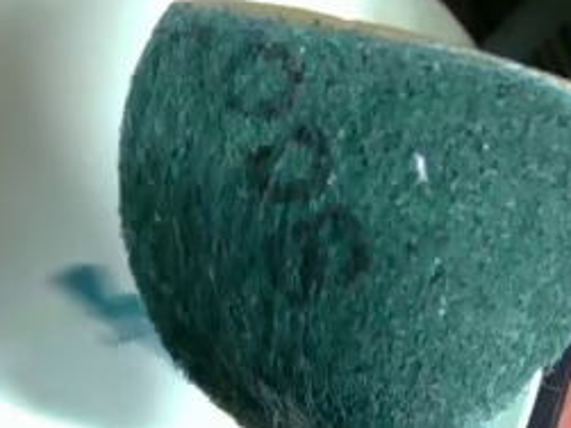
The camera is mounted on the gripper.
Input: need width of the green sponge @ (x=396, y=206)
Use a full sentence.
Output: The true width of the green sponge @ (x=396, y=206) is 61 mm.
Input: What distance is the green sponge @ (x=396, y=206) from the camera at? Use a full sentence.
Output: The z-distance from the camera to the green sponge @ (x=396, y=206) is 82 mm.
